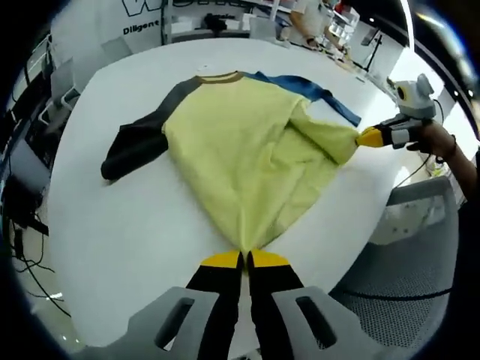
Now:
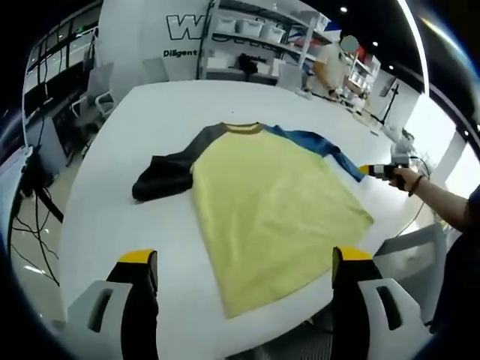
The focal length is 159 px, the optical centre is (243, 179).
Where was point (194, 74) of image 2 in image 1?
[159, 43]
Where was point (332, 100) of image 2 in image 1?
[311, 48]
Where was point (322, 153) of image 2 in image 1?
[313, 97]
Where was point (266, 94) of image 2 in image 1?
[240, 45]
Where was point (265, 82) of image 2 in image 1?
[237, 36]
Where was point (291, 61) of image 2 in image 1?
[262, 14]
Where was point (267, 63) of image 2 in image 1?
[236, 19]
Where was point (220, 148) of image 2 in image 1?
[196, 101]
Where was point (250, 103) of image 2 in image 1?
[224, 54]
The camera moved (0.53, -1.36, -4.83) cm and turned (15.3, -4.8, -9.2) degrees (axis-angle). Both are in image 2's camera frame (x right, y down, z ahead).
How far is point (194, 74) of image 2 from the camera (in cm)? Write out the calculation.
In image 1: (159, 43)
Lens distortion: too large to triangulate
Depth by eye ≈ 205.3 cm
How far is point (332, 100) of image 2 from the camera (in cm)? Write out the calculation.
In image 1: (311, 48)
Lens distortion: too large to triangulate
Depth by eye ≈ 130.8 cm
